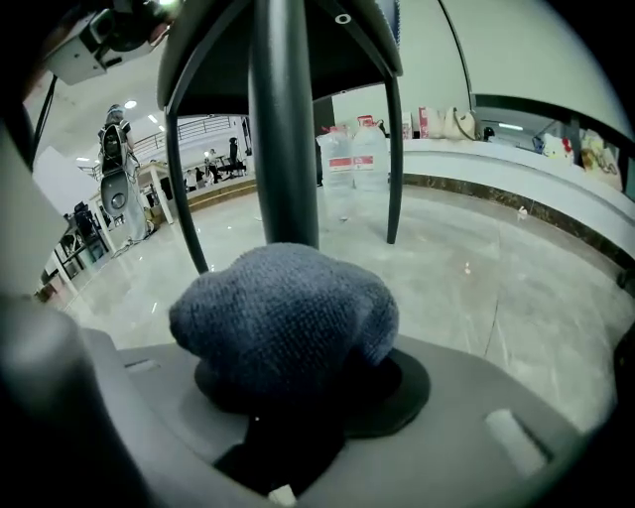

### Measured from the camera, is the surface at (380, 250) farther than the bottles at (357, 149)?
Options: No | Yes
No

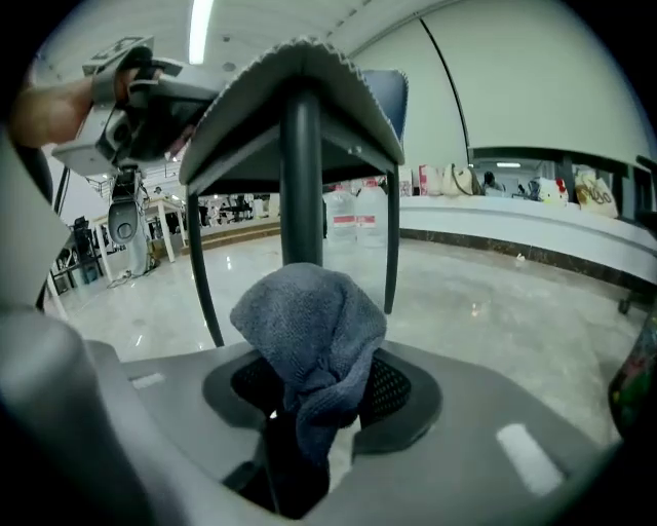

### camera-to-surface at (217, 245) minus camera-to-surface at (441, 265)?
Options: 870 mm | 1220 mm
1220 mm

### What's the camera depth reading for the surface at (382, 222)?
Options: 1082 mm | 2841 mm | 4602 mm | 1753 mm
1082 mm

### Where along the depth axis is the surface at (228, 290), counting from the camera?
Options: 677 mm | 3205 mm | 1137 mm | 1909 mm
677 mm

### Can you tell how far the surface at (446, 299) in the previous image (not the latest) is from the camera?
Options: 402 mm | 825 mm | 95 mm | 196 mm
196 mm

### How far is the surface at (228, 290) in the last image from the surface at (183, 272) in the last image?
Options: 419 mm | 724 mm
724 mm

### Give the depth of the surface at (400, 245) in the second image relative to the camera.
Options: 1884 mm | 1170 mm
1170 mm

